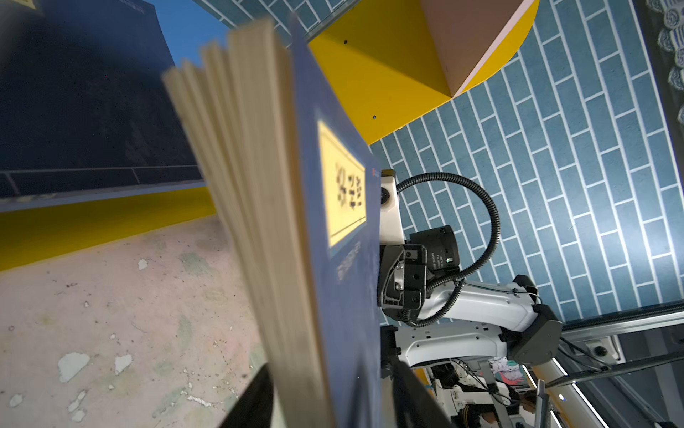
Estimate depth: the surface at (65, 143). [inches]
Roughly 4.5 in.
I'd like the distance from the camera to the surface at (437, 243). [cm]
The depth is 31.7 cm.
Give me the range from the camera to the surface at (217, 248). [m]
That's 0.369 m.
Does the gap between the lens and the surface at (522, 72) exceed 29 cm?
Yes.
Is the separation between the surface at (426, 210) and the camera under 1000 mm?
Yes.
